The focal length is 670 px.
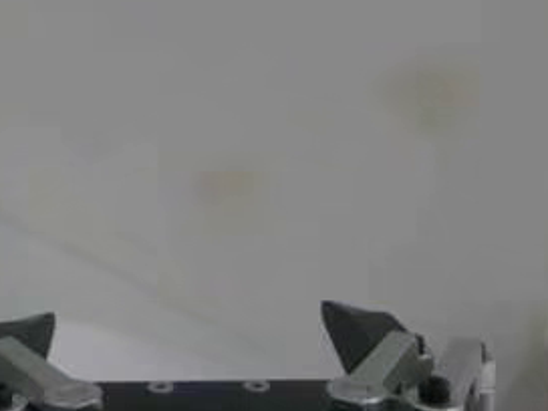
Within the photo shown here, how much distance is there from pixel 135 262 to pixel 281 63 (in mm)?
259

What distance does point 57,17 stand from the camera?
647 millimetres

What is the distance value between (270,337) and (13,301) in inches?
12.63

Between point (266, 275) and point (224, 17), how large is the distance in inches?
10.83

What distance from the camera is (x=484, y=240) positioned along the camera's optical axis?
0.757 meters

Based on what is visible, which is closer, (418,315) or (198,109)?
(198,109)

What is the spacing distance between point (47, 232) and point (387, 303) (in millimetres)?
374

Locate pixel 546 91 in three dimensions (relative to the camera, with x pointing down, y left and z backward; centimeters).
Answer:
(-11.9, -27.8, -73.7)

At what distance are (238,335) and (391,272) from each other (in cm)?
17.8

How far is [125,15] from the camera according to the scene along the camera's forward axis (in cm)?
65.6

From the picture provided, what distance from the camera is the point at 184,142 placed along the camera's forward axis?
0.688 meters

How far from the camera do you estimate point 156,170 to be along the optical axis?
0.688m

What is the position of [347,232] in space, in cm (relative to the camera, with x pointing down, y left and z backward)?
(2.8, -7.4, -73.2)

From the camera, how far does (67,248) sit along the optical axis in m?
0.685

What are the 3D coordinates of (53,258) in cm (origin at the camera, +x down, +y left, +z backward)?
(5.3, 21.8, -63.3)

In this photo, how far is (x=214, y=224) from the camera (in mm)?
708

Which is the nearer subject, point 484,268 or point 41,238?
point 41,238

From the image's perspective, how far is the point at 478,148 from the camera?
737 millimetres

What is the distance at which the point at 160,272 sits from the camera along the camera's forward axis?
0.708 meters

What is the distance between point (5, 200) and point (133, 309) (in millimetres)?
187

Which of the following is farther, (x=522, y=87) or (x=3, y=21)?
(x=522, y=87)
